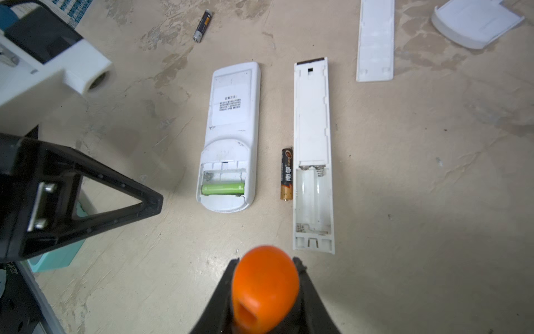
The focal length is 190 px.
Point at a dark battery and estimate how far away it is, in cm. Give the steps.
Position in the image: (286, 175)
Endpoints: (286, 148), (286, 201)
Apparent size = 201 − 148 = 53 px
True size ≈ 4.4 cm
Depth = focal length × true size ÷ apparent size = 190 × 4.4 ÷ 53 = 15.8 cm
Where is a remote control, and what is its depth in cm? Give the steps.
Position in the image: (231, 116)
Endpoints: (223, 212), (238, 64)
Apparent size = √((238 − 223)² + (212 − 64)²) = 149 px
True size ≈ 14.6 cm
Depth = focal length × true size ÷ apparent size = 190 × 14.6 ÷ 149 = 18.6 cm
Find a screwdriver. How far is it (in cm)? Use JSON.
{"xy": [265, 289], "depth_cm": 5.9}
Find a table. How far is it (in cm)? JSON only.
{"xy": [433, 174], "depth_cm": 14.0}
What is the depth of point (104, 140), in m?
0.27
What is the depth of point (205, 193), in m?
0.18
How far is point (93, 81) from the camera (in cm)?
13.4
